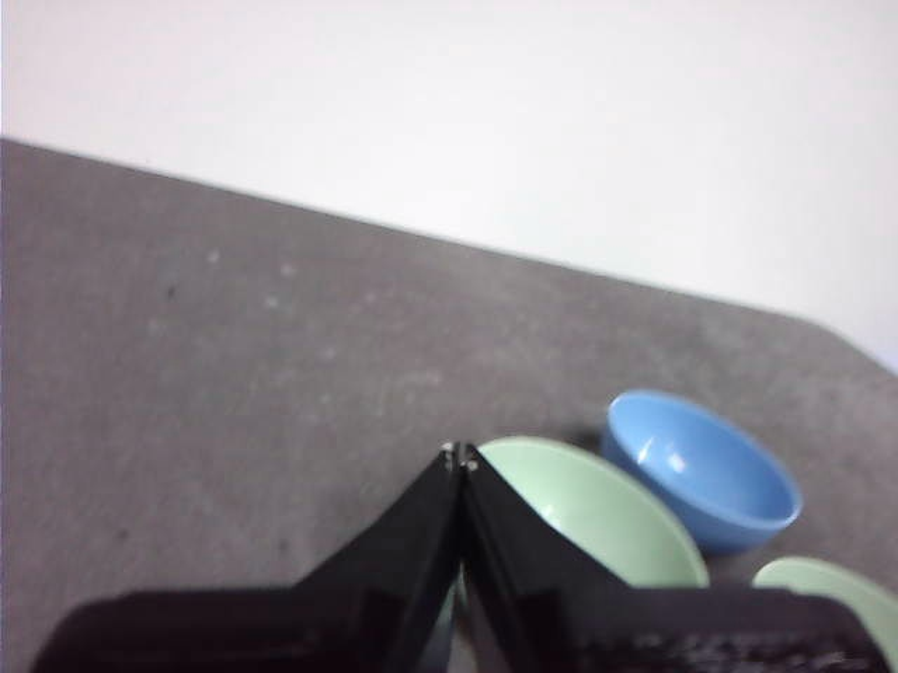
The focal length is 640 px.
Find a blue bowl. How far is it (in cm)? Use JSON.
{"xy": [703, 470], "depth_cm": 49.7}
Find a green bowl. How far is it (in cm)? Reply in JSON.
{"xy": [604, 512], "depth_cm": 38.0}
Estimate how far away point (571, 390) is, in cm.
59.0
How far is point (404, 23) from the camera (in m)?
0.696
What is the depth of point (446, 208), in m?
0.836
